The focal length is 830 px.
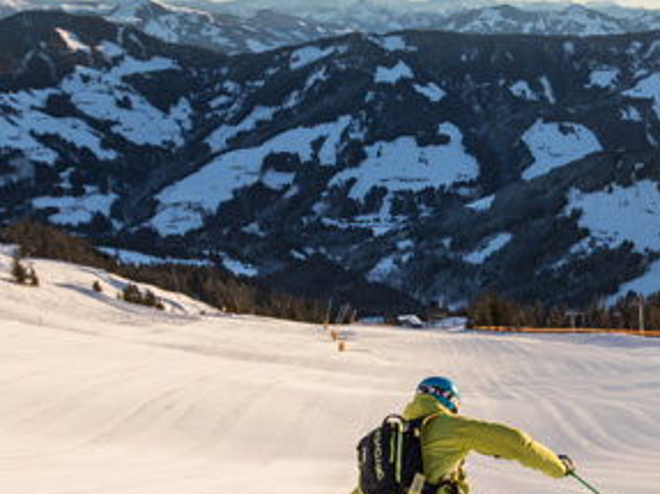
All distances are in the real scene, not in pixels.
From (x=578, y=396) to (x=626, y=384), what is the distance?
324cm

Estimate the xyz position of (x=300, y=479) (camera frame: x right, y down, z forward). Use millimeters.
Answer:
(-286, 3848, 14198)

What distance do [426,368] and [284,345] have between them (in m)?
7.22

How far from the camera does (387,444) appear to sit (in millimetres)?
5462

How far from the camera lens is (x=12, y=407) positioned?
67.3ft

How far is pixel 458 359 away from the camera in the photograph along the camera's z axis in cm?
3817

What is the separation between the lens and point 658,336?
44948 mm

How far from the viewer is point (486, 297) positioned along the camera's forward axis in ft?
242

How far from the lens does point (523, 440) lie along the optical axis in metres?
5.24

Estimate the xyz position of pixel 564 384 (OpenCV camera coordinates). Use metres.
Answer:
(8.49, 5.02, 28.59)

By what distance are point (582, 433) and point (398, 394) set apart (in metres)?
6.44

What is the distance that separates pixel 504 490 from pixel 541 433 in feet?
30.7

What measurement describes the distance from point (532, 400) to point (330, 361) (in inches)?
427

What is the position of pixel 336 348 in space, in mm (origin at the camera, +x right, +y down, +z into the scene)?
(818, 4612, 38207)

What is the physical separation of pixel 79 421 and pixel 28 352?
7035mm

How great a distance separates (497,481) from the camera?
40.4 feet

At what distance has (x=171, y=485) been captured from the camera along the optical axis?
12668 mm

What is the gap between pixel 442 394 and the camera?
5.56m
